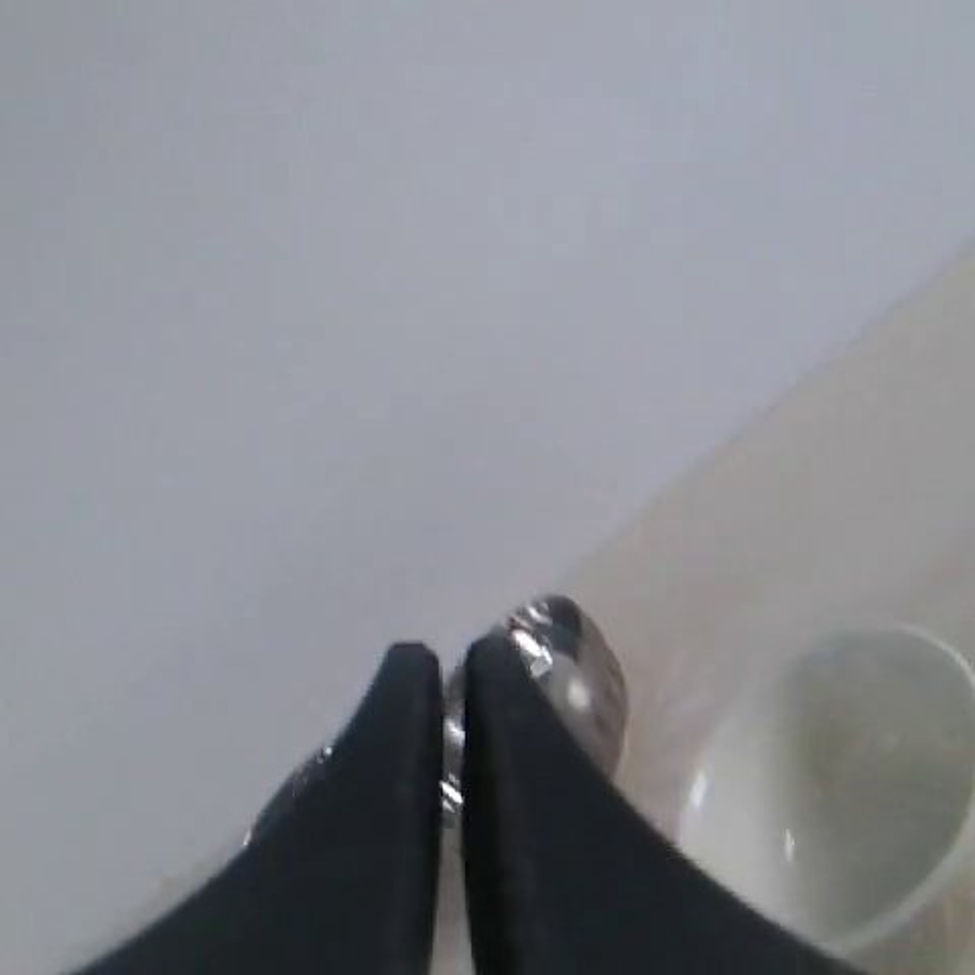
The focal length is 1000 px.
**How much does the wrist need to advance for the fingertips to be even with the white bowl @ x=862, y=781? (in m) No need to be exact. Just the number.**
0.23

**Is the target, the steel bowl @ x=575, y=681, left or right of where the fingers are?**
right

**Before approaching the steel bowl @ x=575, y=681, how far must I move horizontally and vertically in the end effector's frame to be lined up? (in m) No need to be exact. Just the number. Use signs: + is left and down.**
(-0.07, 0.22)

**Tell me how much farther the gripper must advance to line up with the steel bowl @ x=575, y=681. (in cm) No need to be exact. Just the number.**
34

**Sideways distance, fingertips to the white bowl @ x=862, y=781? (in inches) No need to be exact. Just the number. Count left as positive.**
-7

